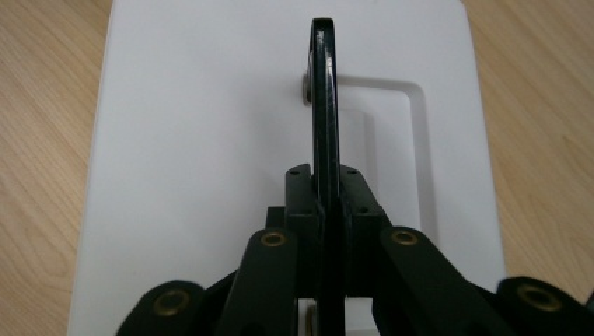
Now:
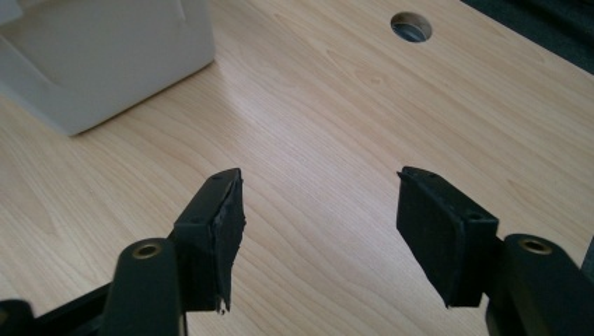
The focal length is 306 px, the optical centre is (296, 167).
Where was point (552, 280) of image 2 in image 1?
on the gripper
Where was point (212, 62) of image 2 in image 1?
out of view
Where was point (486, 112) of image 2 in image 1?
[557, 46]
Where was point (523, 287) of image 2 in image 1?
on the gripper
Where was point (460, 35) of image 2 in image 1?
out of view
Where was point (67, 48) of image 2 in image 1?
out of view
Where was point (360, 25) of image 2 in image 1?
out of view
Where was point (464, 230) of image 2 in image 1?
on the gripper
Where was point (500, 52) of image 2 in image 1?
out of view
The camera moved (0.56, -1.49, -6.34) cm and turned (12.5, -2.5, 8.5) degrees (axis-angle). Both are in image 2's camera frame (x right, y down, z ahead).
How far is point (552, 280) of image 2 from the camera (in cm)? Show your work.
Same point in image 1: it moves with the camera, so can't triangulate
Depth ≈ 5.5 cm
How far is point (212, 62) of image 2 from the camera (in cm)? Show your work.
Same point in image 1: out of view, so can't triangulate
Depth ≈ 30.2 cm
